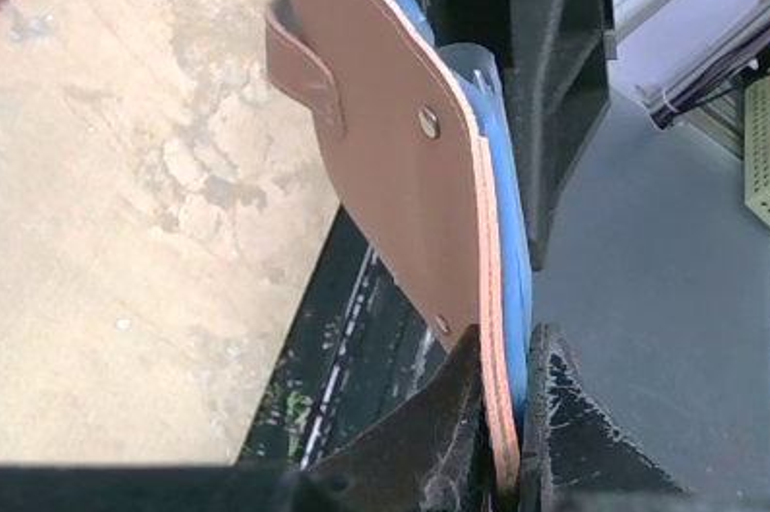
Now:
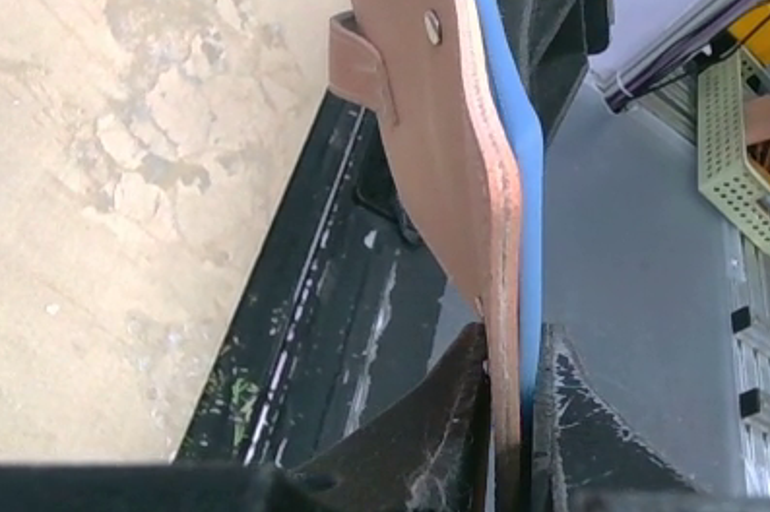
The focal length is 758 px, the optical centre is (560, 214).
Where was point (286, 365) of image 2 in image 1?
[338, 378]
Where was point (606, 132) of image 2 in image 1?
[651, 149]
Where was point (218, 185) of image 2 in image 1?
[274, 205]
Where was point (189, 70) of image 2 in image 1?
[248, 96]
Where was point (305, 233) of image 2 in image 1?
[356, 251]
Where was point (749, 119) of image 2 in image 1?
out of view
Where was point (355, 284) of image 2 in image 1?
[405, 300]
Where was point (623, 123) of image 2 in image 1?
[669, 138]
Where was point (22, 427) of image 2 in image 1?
[95, 435]
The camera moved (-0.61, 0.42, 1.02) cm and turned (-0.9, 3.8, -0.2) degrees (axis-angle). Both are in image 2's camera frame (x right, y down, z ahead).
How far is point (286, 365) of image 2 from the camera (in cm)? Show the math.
In image 1: (338, 378)
Lens distortion: small
Corrected for the turn = (338, 378) rotated by (0.9, -3.8, 0.2) degrees = (283, 368)
Disparity in x = 283 - 286 = -3 px, too small to triangulate
Estimated depth ≈ 52.0 cm
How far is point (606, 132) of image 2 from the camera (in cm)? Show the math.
In image 1: (651, 149)
Lens distortion: small
Corrected for the turn = (651, 149) rotated by (0.9, -3.8, 0.2) degrees = (601, 138)
Disparity in y = 138 - 132 = 6 px, too small to triangulate
Estimated depth ≈ 94.4 cm
